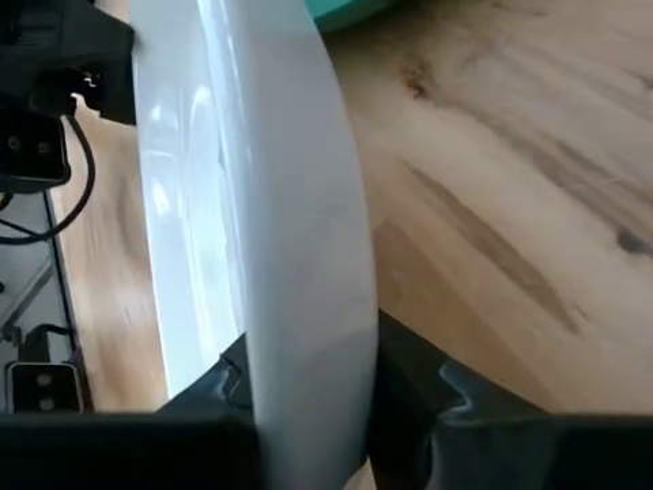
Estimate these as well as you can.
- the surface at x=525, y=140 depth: 7.3 in
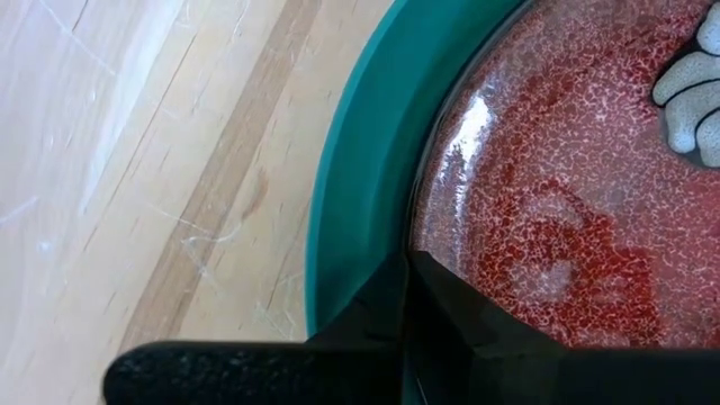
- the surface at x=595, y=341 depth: 4.5 in
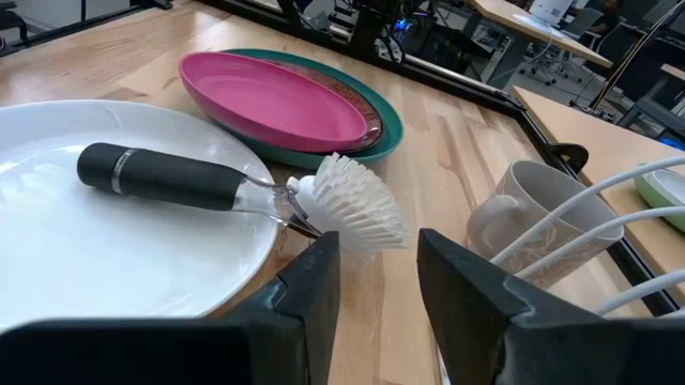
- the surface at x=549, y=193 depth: 13.2 in
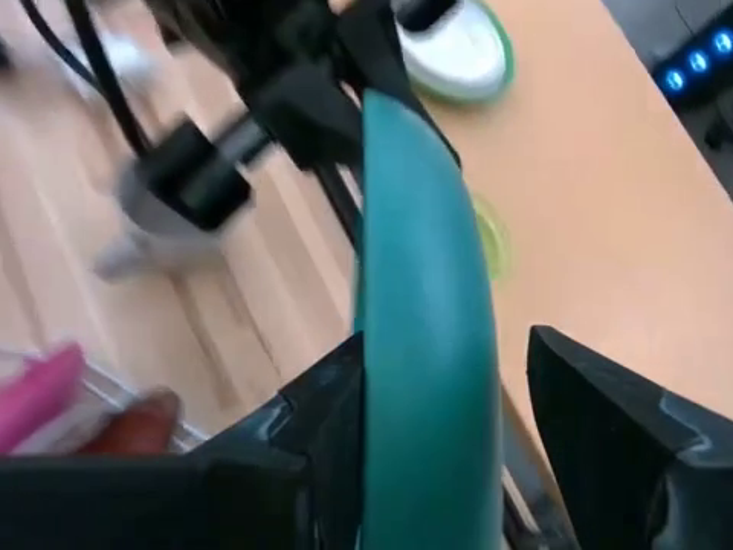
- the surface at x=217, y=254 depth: 20.7 in
